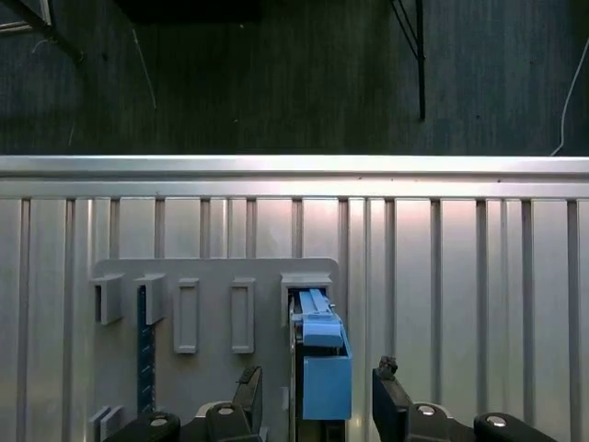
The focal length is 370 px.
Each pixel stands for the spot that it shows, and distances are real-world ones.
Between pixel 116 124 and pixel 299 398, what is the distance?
1.201 meters

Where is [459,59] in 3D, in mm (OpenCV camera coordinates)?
(531, -533, 1159)

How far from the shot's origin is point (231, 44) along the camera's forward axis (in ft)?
3.768

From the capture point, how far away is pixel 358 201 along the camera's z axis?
31.5cm

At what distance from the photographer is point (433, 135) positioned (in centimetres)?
114.2

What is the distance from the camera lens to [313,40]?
1.151m

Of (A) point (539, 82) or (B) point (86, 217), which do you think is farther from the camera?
(A) point (539, 82)

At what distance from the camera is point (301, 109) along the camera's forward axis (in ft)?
3.738

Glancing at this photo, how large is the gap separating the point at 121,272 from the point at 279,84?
0.972 m

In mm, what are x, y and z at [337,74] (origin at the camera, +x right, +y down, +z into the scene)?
(135, -477, 1146)

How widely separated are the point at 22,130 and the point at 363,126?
3.565ft

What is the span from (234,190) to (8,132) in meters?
1.230

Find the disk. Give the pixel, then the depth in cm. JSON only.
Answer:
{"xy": [322, 367], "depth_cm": 15.3}

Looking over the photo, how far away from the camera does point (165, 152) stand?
3.717 ft

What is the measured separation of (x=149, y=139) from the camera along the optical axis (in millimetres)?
1135

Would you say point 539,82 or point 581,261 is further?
point 539,82

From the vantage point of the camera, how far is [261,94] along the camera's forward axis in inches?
44.94
